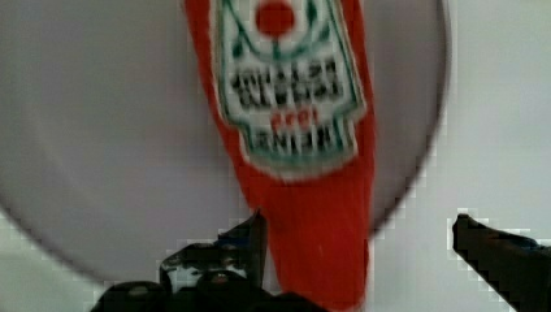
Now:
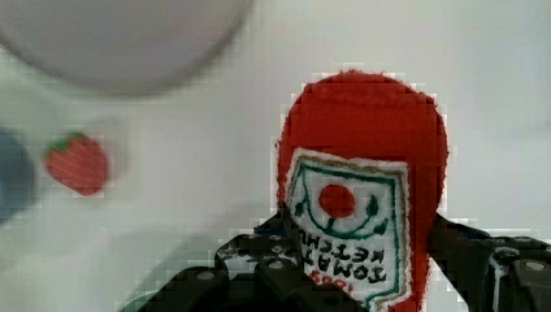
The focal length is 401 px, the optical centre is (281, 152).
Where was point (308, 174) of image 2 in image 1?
moved
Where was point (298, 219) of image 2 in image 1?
moved
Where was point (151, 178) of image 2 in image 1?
out of view
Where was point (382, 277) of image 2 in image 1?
moved
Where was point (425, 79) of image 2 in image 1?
out of view
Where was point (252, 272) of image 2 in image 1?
on the gripper
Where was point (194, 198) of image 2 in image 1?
out of view
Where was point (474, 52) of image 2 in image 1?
out of view
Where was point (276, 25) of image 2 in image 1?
out of view
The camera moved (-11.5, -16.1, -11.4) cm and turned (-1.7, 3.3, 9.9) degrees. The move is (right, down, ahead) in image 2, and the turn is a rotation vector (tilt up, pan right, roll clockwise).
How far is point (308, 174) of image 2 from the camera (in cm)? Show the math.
Match in image 1: it moved, so can't triangulate
Depth ≈ 14.3 cm
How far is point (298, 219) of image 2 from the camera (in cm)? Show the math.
Match in image 1: it moved, so can't triangulate
Depth ≈ 14.7 cm
